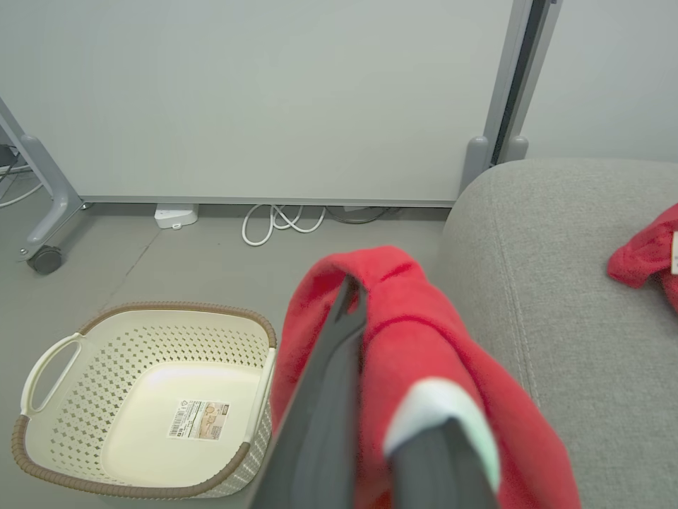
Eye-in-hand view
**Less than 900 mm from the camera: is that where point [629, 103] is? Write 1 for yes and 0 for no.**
1

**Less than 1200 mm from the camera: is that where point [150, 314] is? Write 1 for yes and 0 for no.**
1

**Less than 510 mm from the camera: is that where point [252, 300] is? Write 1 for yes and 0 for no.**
0

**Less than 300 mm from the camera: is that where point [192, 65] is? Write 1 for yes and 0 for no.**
0

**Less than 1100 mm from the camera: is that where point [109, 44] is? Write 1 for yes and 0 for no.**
1

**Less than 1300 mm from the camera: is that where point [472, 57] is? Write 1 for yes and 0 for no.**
1

